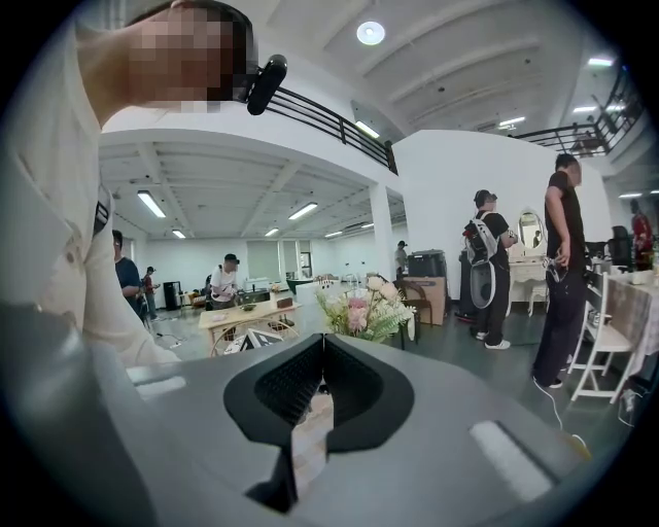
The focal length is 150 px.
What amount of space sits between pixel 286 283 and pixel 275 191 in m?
3.900

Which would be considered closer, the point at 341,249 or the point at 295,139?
the point at 295,139

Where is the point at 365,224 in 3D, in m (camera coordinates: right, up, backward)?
(1.399, 1.307, -5.667)

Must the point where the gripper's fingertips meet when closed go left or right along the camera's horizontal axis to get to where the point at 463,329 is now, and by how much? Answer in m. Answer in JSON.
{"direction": "right", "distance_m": 1.765}

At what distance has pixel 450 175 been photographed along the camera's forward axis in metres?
2.282

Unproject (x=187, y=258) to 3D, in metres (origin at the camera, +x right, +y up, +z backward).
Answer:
(-4.840, 0.039, -4.404)

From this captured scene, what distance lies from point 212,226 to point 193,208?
1.595 meters

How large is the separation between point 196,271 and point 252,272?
205.7 cm

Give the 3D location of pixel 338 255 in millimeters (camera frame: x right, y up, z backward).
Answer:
(454, 177, -6504)

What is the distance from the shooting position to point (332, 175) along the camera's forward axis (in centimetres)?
272.6

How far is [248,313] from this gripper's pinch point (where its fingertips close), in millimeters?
2233

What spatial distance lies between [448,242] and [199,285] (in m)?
7.190

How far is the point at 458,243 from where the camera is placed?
90.85 inches

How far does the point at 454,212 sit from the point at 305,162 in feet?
8.764

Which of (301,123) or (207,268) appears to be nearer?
(301,123)

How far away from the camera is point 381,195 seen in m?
2.636

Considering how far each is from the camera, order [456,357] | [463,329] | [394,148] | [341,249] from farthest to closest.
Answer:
[341,249]
[394,148]
[463,329]
[456,357]

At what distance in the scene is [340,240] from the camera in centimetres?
637.9

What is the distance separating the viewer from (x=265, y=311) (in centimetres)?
201.9

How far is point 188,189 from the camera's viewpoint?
2.236 m

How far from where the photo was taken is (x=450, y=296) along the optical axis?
7.828ft

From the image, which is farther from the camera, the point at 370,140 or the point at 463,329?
the point at 370,140

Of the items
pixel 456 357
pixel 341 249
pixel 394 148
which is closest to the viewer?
pixel 456 357

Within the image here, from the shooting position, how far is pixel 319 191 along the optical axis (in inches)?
132.77

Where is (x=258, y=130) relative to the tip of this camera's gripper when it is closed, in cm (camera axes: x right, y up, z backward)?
(-72.0, 143.7, -120.4)

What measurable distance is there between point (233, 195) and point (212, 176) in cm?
79.5

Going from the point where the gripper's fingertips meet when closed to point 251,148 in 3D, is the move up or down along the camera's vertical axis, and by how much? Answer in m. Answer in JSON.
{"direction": "up", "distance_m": 1.277}
